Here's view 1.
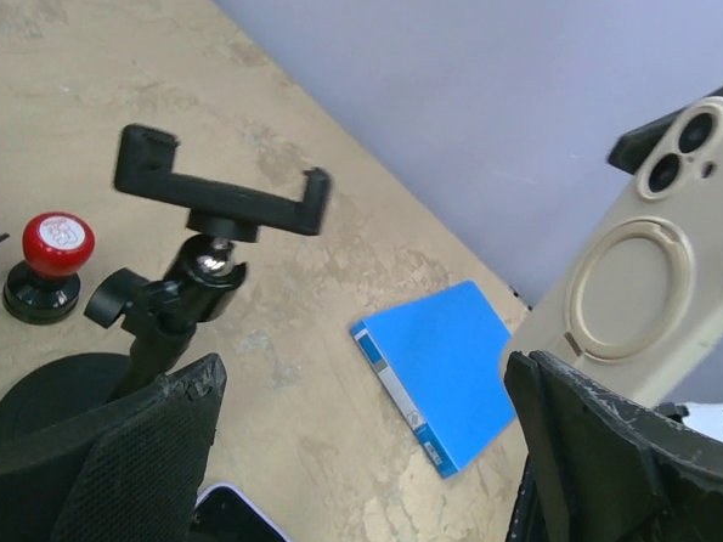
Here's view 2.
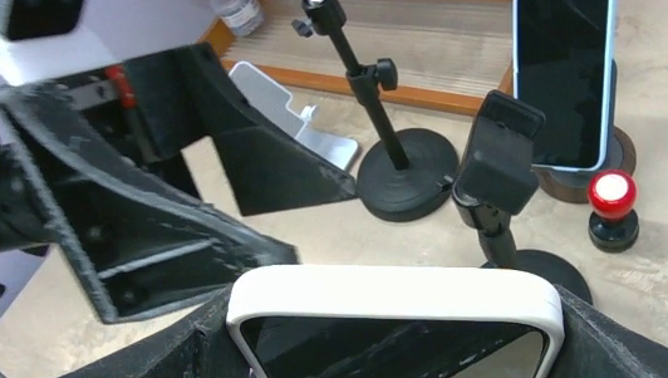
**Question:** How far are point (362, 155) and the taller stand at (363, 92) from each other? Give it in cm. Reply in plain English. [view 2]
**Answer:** In the real scene, point (362, 155) and the taller stand at (363, 92) are separated by 15.0 centimeters, point to point.

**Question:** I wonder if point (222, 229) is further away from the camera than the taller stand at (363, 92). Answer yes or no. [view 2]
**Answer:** no

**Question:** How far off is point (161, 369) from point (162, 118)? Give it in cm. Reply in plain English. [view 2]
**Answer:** Point (161, 369) lies at a distance from point (162, 118) of about 22.1 centimeters.

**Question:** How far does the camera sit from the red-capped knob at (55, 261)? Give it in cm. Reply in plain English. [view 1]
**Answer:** The photo places the red-capped knob at (55, 261) at a depth of 31.1 centimeters.

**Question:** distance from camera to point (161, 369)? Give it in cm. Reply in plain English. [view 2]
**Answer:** Seen from the camera, point (161, 369) lies at a depth of 9.1 centimeters.

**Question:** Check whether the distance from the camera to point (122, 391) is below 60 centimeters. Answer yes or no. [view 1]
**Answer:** yes

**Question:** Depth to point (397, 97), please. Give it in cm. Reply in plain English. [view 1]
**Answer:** From the lens, point (397, 97) is about 70.4 centimeters away.

